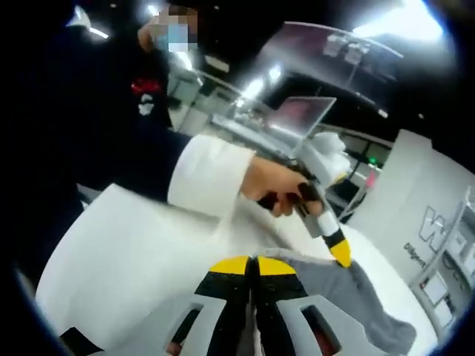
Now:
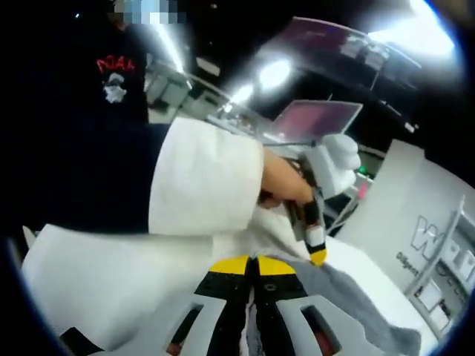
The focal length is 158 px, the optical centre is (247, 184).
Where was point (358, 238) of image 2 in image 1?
[366, 227]
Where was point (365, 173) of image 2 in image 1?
[374, 163]
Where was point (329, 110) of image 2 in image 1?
[312, 105]
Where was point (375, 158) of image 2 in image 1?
[384, 148]
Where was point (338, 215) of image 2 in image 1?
[347, 204]
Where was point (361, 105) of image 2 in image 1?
[334, 99]
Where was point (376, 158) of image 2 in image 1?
[385, 148]
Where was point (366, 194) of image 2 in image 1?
[374, 184]
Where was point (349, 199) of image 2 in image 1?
[357, 188]
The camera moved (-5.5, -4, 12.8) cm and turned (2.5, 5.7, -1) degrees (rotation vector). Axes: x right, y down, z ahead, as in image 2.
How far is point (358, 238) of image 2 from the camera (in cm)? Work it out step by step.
In image 1: (366, 227)
Lens distortion: too large to triangulate
Depth ≈ 192.5 cm
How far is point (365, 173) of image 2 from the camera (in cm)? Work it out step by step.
In image 1: (374, 163)
Lens distortion: too large to triangulate
Depth ≈ 276.4 cm
